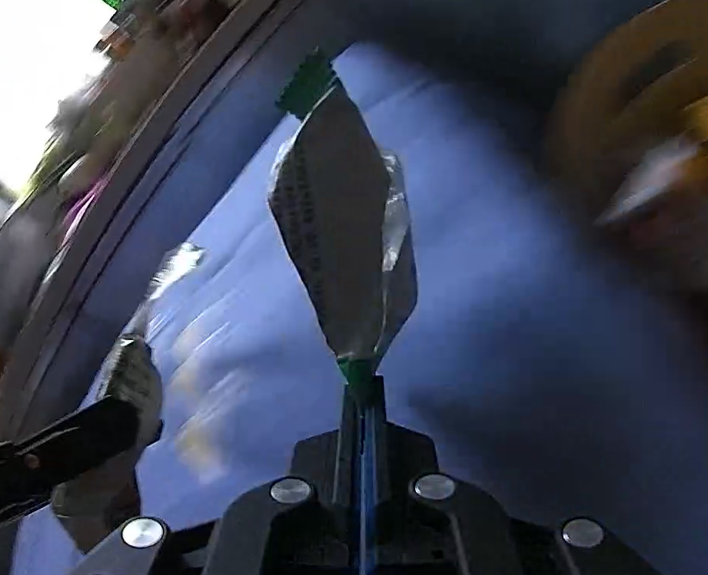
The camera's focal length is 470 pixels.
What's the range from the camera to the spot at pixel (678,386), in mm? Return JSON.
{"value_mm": 107}

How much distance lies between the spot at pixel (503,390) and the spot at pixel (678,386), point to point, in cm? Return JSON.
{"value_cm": 5.7}

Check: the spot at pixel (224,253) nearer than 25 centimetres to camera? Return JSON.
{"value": false}

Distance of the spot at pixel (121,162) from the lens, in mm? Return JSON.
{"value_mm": 729}

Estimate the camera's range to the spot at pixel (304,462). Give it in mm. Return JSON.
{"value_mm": 95}

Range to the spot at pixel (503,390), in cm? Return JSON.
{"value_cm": 14.6}

